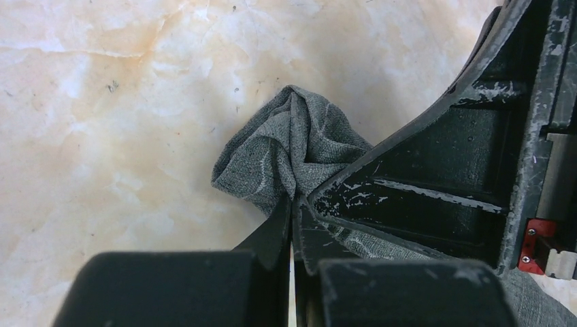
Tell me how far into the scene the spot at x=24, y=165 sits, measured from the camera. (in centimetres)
14.0 centimeters or so.

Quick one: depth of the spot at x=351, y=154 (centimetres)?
Around 14.4 centimeters.

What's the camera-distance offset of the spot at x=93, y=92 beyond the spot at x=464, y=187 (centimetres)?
The spot at x=93, y=92 is farther by 4.2 centimeters.

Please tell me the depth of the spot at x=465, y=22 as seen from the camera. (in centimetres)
Close to 24.4 centimeters.

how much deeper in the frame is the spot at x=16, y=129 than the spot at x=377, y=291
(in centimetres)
11.1 centimeters more distance.

